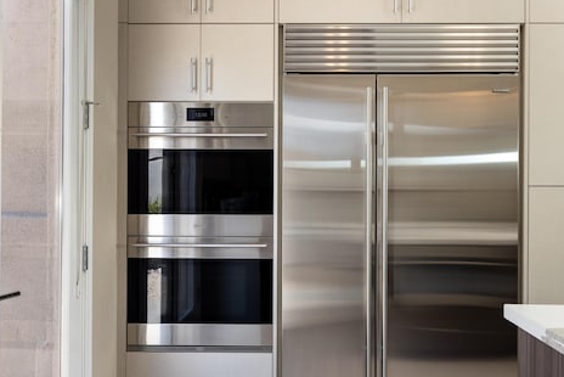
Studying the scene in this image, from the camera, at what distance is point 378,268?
9.33 ft

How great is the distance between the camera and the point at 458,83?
2862 mm

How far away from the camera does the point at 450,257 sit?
283cm

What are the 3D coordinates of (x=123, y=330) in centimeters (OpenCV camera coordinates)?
(-83, 74, 293)

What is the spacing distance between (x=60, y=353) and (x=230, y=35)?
173cm

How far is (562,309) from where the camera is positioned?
5.08 ft

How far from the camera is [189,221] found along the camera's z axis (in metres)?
2.94

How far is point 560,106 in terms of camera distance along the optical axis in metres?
2.80

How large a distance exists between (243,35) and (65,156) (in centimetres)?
112

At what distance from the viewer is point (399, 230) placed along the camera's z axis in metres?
2.85

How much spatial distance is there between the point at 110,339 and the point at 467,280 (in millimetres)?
1852

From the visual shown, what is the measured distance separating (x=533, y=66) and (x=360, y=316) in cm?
159

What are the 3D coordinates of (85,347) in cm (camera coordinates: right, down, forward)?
(-88, 71, 251)

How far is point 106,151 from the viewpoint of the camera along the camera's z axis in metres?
2.77

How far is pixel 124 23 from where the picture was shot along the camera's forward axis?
300cm

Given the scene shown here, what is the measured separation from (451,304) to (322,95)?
1.29 meters

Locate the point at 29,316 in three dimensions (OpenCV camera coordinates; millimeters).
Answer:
(-934, 478, 2106)

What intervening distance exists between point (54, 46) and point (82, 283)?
39.6 inches
